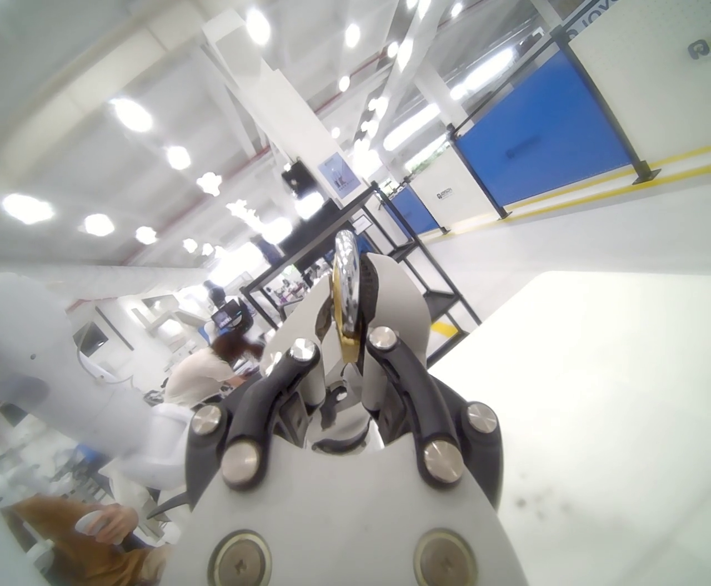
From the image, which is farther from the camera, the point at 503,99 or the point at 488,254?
the point at 488,254

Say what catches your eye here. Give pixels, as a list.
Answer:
- chrome shackle (345,273)

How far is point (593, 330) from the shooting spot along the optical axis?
40.1cm

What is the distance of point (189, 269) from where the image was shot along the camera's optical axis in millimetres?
6394

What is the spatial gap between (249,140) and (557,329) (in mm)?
5594

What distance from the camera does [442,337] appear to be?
1.89 metres

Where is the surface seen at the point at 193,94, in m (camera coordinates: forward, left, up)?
(3.411, 2.169, 2.525)

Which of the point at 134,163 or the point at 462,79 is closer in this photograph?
the point at 134,163

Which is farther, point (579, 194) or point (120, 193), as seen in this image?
point (120, 193)

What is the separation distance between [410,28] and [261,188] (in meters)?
4.08

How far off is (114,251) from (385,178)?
585.6 centimetres

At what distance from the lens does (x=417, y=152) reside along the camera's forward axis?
6.17 m

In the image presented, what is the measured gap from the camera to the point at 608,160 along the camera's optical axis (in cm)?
184.7

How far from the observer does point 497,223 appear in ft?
10.22

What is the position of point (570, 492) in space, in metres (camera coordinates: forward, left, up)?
(0.257, -0.225, -0.220)

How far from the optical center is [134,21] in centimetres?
228.5

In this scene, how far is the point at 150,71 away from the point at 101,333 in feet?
15.17

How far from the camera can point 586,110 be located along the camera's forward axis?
1.74 metres
